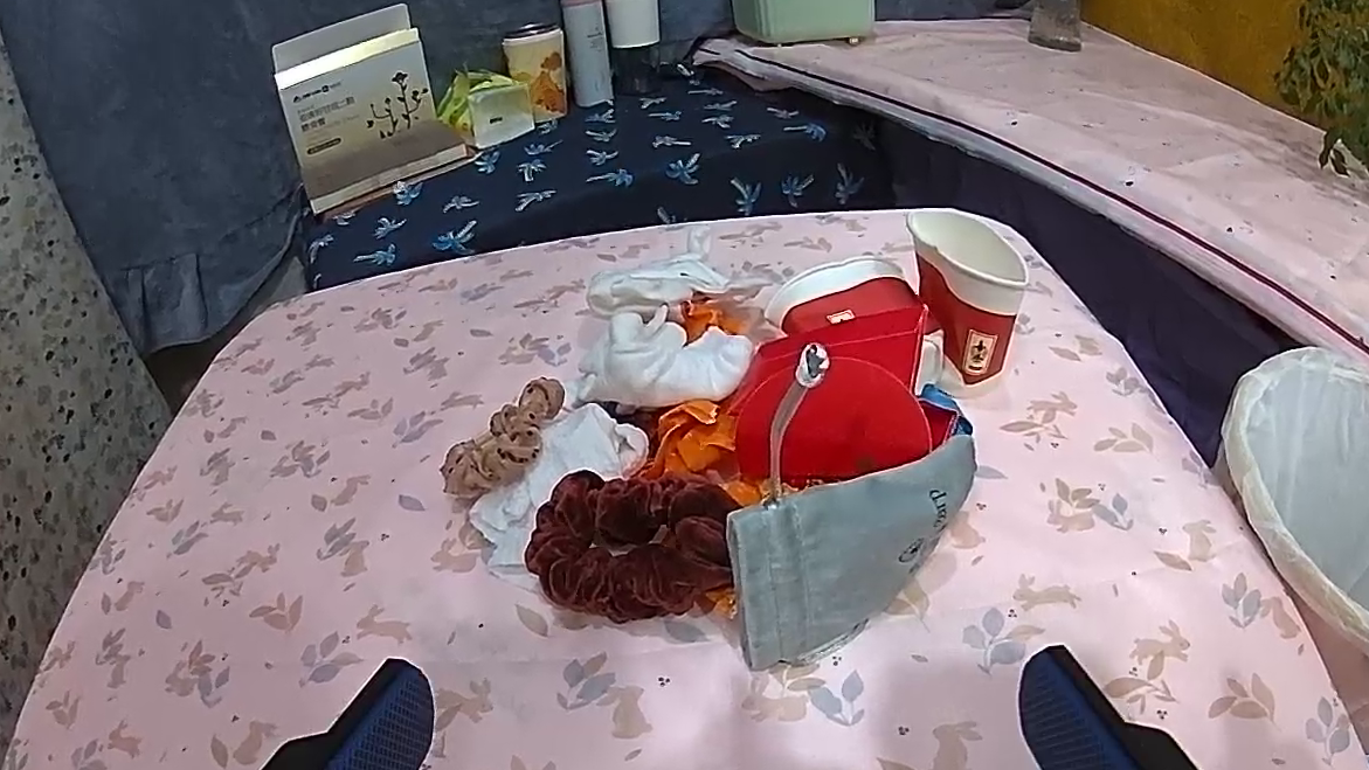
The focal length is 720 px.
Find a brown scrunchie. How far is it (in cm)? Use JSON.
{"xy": [623, 550], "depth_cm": 28.0}
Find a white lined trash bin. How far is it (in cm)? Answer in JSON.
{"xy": [1305, 465], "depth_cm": 39.7}
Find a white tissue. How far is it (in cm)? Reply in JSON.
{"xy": [585, 439], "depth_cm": 31.8}
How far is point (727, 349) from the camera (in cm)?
34.6
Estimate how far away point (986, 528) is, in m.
0.31
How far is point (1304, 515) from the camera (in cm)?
41.4
